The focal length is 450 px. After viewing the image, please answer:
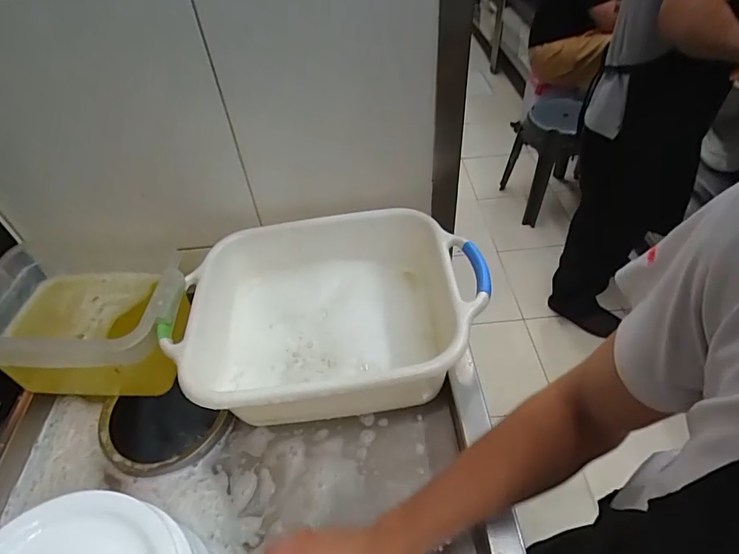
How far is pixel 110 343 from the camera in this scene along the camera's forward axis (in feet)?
1.861

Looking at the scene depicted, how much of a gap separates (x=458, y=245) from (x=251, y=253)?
330 millimetres

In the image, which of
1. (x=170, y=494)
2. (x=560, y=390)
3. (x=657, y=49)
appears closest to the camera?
(x=560, y=390)

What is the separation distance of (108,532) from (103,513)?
0.078 ft

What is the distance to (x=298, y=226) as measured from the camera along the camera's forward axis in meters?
0.727

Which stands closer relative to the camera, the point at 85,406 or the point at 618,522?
the point at 618,522

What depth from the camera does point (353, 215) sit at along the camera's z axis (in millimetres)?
722

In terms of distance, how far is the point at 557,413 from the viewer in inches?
15.79

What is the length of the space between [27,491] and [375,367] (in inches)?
20.90

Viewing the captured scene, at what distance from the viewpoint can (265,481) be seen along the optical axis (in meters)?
0.613

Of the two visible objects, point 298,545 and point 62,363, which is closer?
point 298,545

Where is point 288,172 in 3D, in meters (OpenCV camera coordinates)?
(-0.126, -0.162, 0.691)

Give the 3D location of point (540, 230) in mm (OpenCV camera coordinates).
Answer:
(806, -221, 2105)

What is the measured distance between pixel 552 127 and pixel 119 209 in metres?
1.877

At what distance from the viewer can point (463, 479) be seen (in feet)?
1.452

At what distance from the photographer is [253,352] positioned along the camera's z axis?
66.9 cm

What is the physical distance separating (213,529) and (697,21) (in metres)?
1.299

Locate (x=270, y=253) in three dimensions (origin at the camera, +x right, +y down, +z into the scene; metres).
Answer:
(-0.163, -0.039, 0.736)

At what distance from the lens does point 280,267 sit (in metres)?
0.740

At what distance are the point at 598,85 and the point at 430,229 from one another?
2.950ft

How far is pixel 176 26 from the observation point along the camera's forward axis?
0.548 m

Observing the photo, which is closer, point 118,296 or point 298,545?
point 298,545

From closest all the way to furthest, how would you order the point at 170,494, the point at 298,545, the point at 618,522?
the point at 618,522, the point at 298,545, the point at 170,494
